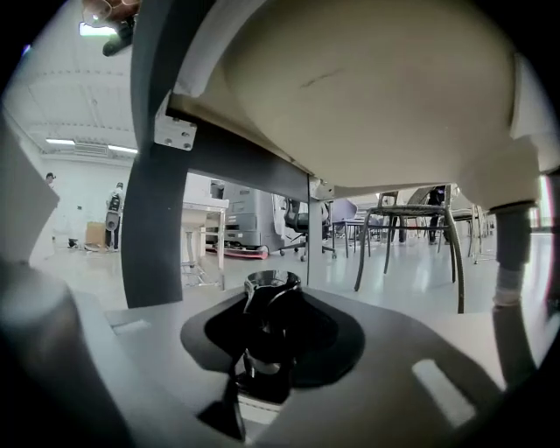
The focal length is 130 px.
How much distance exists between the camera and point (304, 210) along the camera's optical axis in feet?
4.43

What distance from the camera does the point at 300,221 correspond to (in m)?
1.36

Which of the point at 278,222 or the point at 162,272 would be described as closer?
the point at 162,272

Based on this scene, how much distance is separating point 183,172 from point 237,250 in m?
1.20

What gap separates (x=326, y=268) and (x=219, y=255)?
809 mm

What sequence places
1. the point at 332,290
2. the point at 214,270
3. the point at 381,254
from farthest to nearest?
the point at 381,254 > the point at 214,270 > the point at 332,290

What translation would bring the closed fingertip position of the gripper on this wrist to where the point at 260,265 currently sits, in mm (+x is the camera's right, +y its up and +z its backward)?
(-143, -321, -958)

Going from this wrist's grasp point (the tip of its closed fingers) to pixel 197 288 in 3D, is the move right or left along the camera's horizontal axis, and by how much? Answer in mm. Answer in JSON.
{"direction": "left", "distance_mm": 488}

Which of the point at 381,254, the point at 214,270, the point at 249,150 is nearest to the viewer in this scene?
the point at 249,150

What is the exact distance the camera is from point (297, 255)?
151.2 cm

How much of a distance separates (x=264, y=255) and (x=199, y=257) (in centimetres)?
72.5

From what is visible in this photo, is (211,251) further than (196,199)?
Yes

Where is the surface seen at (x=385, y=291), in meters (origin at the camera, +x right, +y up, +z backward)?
(0.527, -0.350, -0.499)

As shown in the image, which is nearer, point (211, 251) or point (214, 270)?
point (214, 270)

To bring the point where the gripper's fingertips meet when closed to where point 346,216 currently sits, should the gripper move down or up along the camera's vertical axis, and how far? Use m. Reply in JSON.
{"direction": "up", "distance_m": 0.111}

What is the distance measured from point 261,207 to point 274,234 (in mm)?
348

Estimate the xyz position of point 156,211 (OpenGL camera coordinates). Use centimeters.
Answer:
(-13.0, 1.0, -11.1)

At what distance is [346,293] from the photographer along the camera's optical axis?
1.811 feet

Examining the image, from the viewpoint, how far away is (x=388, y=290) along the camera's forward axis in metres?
0.51

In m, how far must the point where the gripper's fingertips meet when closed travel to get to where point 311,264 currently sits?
0.23

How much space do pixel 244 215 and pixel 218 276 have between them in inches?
26.38

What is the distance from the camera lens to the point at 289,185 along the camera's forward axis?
277 millimetres

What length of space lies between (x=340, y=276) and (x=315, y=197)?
0.70 meters

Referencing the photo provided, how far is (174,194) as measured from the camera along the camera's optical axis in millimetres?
126

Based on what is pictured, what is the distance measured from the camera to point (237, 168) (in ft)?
0.60

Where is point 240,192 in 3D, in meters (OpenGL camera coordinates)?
(-0.408, 0.298, -1.368)

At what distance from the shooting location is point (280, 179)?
0.26 metres
